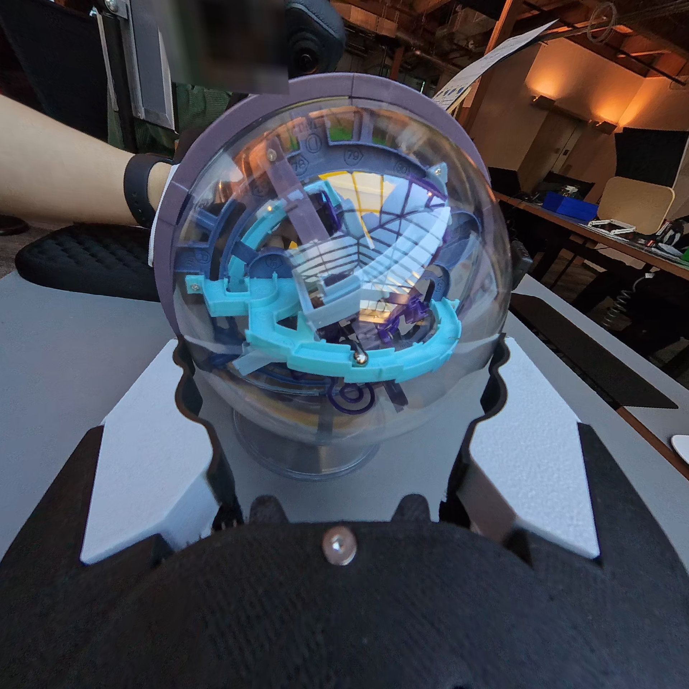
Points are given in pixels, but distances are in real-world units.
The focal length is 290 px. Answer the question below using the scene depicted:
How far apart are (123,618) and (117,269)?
30.2 cm

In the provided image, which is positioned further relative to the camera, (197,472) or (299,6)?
(299,6)

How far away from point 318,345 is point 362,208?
0.05 metres

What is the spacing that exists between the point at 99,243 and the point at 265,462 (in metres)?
0.29

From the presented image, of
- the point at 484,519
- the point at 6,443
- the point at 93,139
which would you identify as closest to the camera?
the point at 484,519

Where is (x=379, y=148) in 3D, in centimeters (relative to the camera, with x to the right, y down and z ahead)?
(1.2, -6.9, 10.2)

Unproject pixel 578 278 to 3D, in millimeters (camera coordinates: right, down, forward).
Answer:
(3080, -871, 3802)

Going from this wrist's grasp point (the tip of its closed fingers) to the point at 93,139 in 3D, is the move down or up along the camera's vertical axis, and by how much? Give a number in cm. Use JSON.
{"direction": "up", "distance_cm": 16.8}

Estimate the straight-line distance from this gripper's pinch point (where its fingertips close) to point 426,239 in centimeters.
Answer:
6.3

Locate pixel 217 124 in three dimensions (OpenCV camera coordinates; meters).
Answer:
(-0.044, -0.076, 0.100)

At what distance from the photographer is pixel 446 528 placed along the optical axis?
52mm

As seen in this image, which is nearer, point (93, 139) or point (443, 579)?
point (443, 579)

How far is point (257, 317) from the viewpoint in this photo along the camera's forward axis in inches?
4.00

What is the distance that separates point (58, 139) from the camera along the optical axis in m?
0.24

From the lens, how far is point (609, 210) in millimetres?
1680

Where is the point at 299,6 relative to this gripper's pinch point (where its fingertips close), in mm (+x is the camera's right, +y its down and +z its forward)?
(-22, -167, 1)

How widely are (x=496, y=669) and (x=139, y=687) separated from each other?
46 millimetres

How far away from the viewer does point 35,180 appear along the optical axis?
240mm

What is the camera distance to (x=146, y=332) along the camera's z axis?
23.6 cm

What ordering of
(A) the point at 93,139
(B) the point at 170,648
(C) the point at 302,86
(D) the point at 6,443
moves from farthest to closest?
1. (A) the point at 93,139
2. (D) the point at 6,443
3. (C) the point at 302,86
4. (B) the point at 170,648

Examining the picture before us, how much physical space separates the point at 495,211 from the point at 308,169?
0.238 feet

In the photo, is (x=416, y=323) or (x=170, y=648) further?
(x=416, y=323)

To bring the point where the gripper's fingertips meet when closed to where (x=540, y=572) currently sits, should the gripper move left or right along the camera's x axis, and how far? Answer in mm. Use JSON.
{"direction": "right", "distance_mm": 35}

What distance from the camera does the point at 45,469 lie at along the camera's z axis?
14.6 cm

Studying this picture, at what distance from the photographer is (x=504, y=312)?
0.395ft

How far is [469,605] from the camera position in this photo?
0.04 metres

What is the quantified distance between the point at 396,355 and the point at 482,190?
7.2 centimetres
